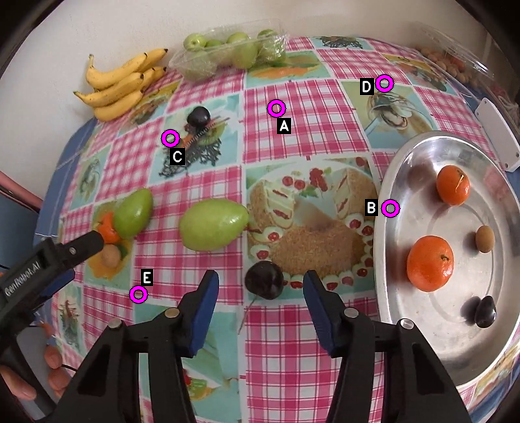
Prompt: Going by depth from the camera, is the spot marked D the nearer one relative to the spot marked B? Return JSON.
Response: {"answer": false}

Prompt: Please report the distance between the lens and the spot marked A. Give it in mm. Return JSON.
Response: {"answer_mm": 201}

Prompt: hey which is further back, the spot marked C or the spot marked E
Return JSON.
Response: {"answer": "spot marked C"}

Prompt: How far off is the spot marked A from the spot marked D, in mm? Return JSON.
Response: {"answer_mm": 165}

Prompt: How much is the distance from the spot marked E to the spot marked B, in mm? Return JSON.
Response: {"answer_mm": 238}

